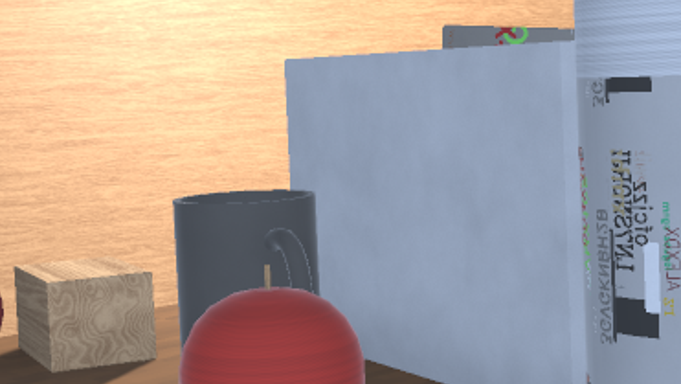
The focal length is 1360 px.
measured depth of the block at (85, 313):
770 mm
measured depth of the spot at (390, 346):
742 mm
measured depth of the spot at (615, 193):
470 mm
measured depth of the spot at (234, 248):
663 mm
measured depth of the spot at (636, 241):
465 mm
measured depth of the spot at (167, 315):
935 mm
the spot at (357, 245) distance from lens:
763 mm
